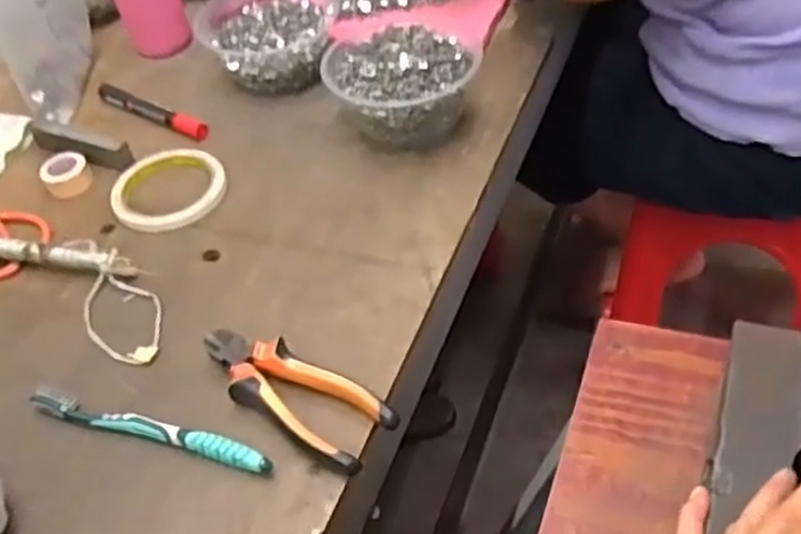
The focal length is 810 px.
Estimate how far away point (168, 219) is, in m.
0.697
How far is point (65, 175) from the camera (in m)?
0.696
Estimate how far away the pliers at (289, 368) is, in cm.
54.0
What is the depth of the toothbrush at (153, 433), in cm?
53.6
